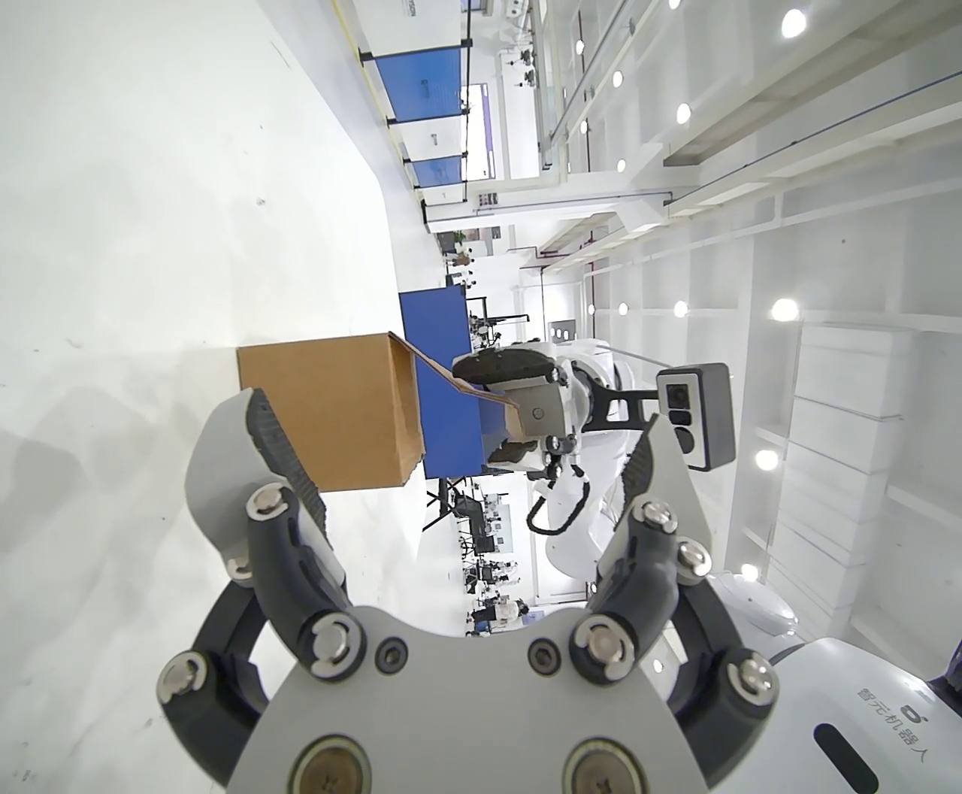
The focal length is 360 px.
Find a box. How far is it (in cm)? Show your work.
Pixel: (342, 398)
Edge pixels: (373, 335), (387, 486)
Apparent size = √((387 - 373)² + (486 - 335)²) = 152 px
Actual size ≈ 7.8 cm
Depth = focal length · actual size / apparent size = 360 · 7.8 / 152 = 18.5 cm
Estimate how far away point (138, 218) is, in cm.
12.9
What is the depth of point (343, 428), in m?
0.186
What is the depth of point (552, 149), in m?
6.104
